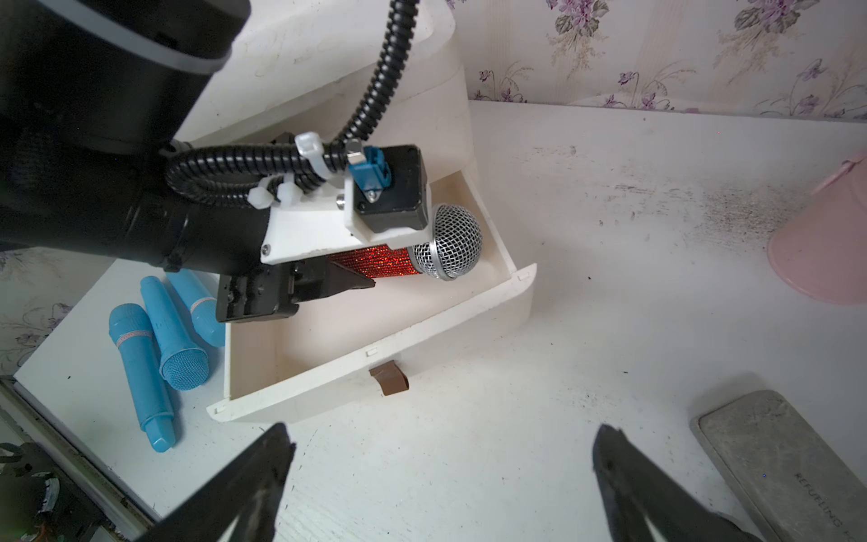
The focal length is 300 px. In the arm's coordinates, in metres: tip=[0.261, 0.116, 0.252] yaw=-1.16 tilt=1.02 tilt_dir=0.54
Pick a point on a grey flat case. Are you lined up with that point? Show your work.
Grey flat case: pixel (773, 454)
Where the gripper would land if lowered straight down: (489, 459)
Offset right in the picture ~ 0.221 m
Offset up in the picture ~ 0.003 m
Picture right, in the arm's axes = (cos(yaw), sin(yaw)) = (cos(-1.16), sin(-1.16)) = (0.399, -0.917)
Picture up, in the arm's axes = (-sin(yaw), cos(yaw)) = (0.917, 0.399)
Move = offset right * picture right + offset up * picture up = 0.221 * (0.399, -0.917) + 0.003 * (0.917, 0.399) = (0.091, -0.201) m
Target = tip + move = (0.261, 0.116) + (0.091, -0.201) = (0.352, -0.085) m
Distance to move = sqrt(0.091**2 + (-0.201)**2) = 0.221 m
Lined up (within 0.02 m)? 0.221 >= 0.02, so no
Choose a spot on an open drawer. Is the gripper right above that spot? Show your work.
Open drawer: pixel (329, 380)
Where the gripper would land if lowered straight down: (489, 459)
Offset right in the picture ~ -0.108 m
Offset up in the picture ~ 0.046 m
Picture right, in the arm's axes = (cos(yaw), sin(yaw)) = (cos(-1.16), sin(-1.16)) = (0.399, -0.917)
Picture up, in the arm's axes = (-sin(yaw), cos(yaw)) = (0.917, 0.399)
Move = offset right * picture right + offset up * picture up = -0.108 * (0.399, -0.917) + 0.046 * (0.917, 0.399) = (-0.001, 0.117) m
Target = tip + move = (0.261, 0.116) + (-0.001, 0.117) = (0.260, 0.233) m
Distance to move = sqrt((-0.001)**2 + 0.117**2) = 0.117 m
Lined up (within 0.02 m)? 0.117 >= 0.02, so no
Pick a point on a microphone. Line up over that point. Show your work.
Microphone: pixel (421, 256)
Where the gripper would land if lowered straight down: (489, 459)
Offset right in the picture ~ -0.035 m
Offset up in the picture ~ 0.134 m
Picture right, in the arm's axes = (cos(yaw), sin(yaw)) = (cos(-1.16), sin(-1.16)) = (0.399, -0.917)
Picture up, in the arm's axes = (-sin(yaw), cos(yaw)) = (0.917, 0.399)
Move = offset right * picture right + offset up * picture up = -0.035 * (0.399, -0.917) + 0.134 * (0.917, 0.399) = (0.109, 0.086) m
Target = tip + move = (0.261, 0.116) + (0.109, 0.086) = (0.370, 0.202) m
Distance to move = sqrt(0.109**2 + 0.086**2) = 0.139 m
Lined up already (within 0.02 m)? 0.139 >= 0.02, so no
